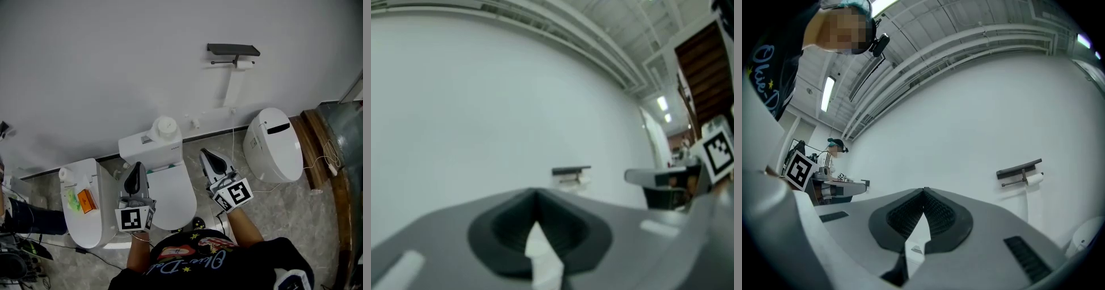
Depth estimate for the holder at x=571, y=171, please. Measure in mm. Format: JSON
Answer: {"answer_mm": 792}
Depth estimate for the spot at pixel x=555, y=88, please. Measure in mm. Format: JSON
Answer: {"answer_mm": 1010}
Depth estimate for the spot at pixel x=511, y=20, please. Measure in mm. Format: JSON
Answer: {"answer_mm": 800}
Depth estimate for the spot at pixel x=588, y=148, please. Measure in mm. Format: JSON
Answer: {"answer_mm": 1035}
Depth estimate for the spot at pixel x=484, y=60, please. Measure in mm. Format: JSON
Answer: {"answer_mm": 670}
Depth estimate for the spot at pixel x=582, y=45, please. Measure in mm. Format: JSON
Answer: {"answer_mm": 1307}
